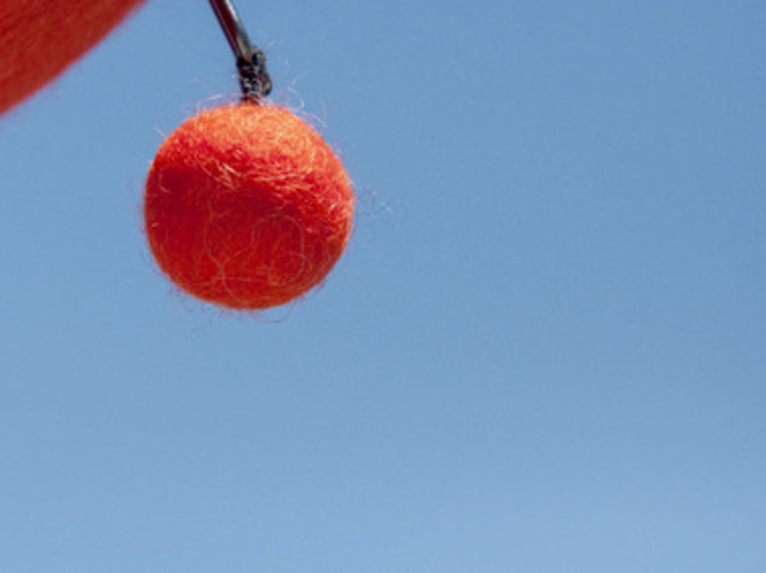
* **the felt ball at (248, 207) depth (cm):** 13.9
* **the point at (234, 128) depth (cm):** 14.2
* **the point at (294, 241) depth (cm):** 14.1
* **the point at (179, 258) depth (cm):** 14.3
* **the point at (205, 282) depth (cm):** 14.4
